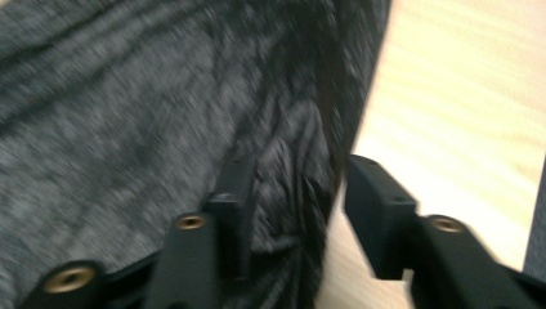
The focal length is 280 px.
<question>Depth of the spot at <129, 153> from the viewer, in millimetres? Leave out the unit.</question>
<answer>182</answer>
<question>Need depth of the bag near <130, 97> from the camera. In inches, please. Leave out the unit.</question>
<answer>7.7</answer>
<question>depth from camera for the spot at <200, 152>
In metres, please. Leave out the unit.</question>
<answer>0.186</answer>
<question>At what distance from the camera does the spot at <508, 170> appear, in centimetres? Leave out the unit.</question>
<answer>16.1</answer>
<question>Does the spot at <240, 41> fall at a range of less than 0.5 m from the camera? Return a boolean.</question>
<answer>true</answer>
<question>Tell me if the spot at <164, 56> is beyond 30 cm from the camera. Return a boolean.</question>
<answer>false</answer>
